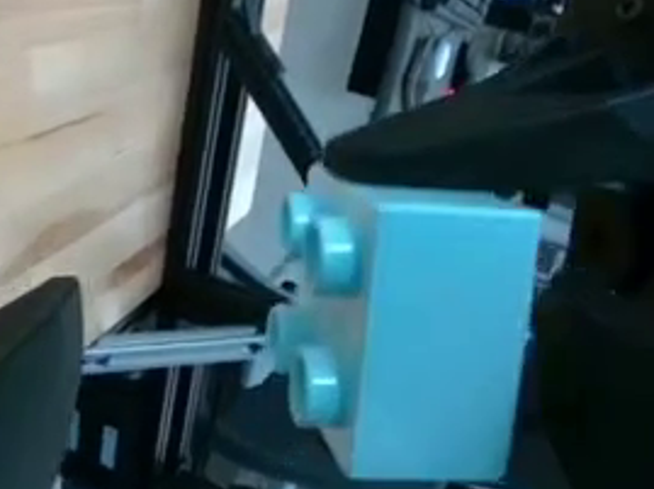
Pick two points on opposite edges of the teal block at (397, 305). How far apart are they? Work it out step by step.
Actual size ≈ 3.3 cm
Edges: (372, 479), (414, 190)
Apparent size = √((414 - 372)² + (479 - 190)²) = 292 px
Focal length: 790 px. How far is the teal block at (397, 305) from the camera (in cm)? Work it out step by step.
Depth = focal length × actual size / apparent size = 790 × 3.3 / 292 = 8.9 cm
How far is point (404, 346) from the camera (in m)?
0.088
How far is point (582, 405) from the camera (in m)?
0.091
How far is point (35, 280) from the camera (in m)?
0.468
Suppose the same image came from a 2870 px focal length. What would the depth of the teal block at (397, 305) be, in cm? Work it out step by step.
Depth = focal length × actual size / apparent size = 2870 × 3.3 / 292 = 32.4 cm
